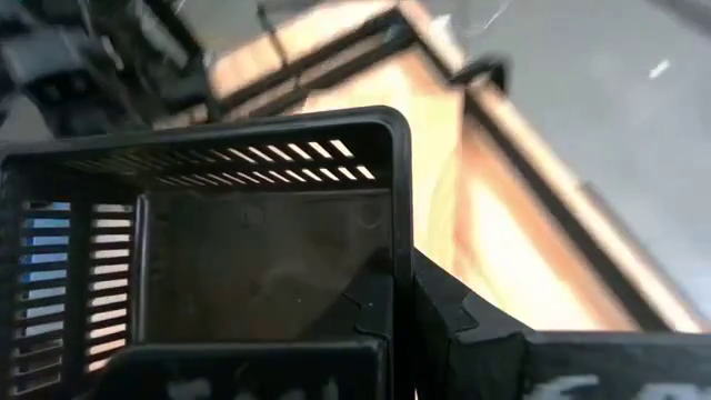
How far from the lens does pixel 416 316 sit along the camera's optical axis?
8.0 cm

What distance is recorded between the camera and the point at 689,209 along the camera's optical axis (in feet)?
3.503

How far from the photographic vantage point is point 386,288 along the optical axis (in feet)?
0.251

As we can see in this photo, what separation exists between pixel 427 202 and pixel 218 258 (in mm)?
239

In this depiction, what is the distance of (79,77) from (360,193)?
0.241 metres

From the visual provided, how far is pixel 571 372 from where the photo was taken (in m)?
0.035

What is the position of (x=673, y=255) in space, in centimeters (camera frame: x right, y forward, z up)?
(89.4, 103.0, -15.8)

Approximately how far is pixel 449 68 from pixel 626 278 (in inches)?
12.06

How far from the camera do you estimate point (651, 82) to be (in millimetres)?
1258

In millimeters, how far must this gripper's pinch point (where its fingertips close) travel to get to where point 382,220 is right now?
52

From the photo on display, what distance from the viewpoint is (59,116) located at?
262mm

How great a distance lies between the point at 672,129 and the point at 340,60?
1.228m

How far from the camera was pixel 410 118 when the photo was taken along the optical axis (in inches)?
16.61

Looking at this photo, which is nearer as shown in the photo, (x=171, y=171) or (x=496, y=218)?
(x=171, y=171)

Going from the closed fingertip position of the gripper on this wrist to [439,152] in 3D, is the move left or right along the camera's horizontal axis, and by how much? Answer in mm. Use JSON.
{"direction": "right", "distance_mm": 72}

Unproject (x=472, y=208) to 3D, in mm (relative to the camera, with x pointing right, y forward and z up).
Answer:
(121, 402, -9)

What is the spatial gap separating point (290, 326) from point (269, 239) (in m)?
0.042

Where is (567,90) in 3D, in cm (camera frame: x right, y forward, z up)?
(75.9, 133.8, 41.0)

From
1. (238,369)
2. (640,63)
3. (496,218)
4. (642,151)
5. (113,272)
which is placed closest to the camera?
(238,369)

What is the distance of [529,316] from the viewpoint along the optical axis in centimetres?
34.4

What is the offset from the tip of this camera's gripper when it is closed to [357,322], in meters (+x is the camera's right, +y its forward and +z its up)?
(-0.012, -0.047, -0.003)

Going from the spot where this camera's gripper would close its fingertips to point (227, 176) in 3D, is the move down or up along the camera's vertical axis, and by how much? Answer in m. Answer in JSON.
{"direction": "up", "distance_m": 0.029}

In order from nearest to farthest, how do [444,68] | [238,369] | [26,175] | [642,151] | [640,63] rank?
[238,369], [26,175], [444,68], [642,151], [640,63]

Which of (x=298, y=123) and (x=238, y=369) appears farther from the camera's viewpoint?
(x=298, y=123)

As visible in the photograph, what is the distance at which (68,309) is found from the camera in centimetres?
16.4

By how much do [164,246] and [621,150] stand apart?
1.399 metres

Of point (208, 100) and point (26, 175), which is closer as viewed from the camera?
point (26, 175)
